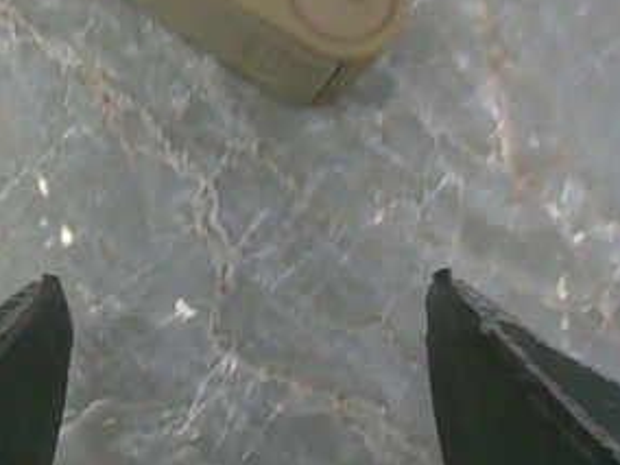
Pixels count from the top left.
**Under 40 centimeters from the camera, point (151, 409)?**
yes

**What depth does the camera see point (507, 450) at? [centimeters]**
10.8

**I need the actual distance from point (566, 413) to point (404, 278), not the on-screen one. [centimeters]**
9.8

